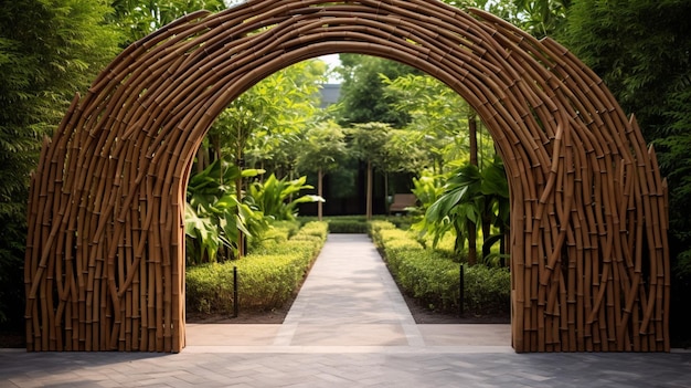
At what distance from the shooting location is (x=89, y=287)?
648 cm

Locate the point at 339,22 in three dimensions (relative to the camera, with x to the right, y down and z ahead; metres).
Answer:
(-0.06, -1.63, 6.64)

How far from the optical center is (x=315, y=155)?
79.4ft

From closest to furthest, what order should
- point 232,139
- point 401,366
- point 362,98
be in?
1. point 401,366
2. point 232,139
3. point 362,98

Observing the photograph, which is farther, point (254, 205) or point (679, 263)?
point (254, 205)

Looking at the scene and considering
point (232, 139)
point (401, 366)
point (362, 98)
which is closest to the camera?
point (401, 366)

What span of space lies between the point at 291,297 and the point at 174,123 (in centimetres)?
424

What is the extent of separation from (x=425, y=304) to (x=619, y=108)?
12.7 ft

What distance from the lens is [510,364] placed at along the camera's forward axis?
5953mm

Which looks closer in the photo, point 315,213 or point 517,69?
point 517,69

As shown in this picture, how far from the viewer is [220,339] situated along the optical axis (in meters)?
7.20

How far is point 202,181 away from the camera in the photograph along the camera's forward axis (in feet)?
32.2

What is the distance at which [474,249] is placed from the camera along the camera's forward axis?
9.98 meters

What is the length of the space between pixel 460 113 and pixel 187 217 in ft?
16.6

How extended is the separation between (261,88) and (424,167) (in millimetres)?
14544

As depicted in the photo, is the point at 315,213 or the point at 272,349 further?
the point at 315,213

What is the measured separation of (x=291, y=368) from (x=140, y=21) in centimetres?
558

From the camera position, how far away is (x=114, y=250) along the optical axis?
6.46 m

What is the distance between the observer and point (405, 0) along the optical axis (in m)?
6.71

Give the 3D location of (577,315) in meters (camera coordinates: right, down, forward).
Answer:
(2.14, 1.12, 6.39)

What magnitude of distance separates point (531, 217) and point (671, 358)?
1.73m

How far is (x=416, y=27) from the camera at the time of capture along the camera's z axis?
21.6 ft

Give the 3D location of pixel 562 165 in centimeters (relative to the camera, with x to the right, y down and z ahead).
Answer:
(199, -26, 638)
